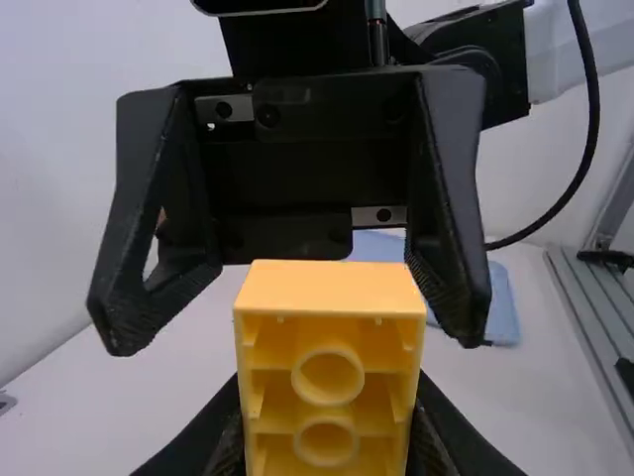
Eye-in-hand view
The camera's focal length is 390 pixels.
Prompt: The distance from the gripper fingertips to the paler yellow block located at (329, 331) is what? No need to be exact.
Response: 33 mm

